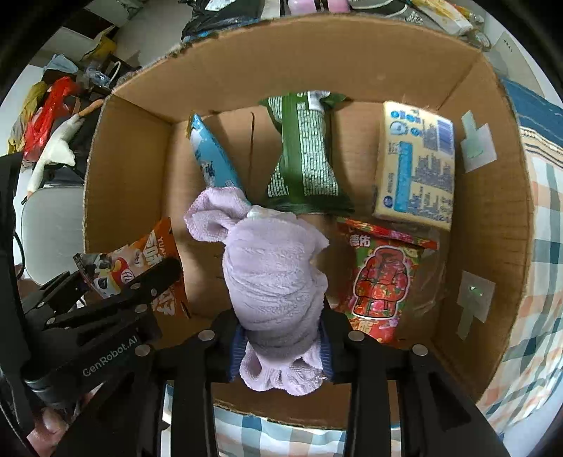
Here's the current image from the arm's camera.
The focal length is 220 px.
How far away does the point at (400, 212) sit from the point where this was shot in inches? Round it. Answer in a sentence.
Seen from the camera, the point at (400, 212) lies at a depth of 5 in.
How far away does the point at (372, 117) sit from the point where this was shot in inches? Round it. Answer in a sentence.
Seen from the camera, the point at (372, 117) lies at a depth of 7 in.
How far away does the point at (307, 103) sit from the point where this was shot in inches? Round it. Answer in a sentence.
Seen from the camera, the point at (307, 103) lies at a depth of 5 in.
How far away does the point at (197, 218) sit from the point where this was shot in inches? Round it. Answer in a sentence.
Seen from the camera, the point at (197, 218) lies at a depth of 4 in.
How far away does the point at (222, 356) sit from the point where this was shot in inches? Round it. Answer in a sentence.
Seen from the camera, the point at (222, 356) lies at a depth of 3 in.
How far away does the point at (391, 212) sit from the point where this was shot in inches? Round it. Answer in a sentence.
Seen from the camera, the point at (391, 212) lies at a depth of 5 in.
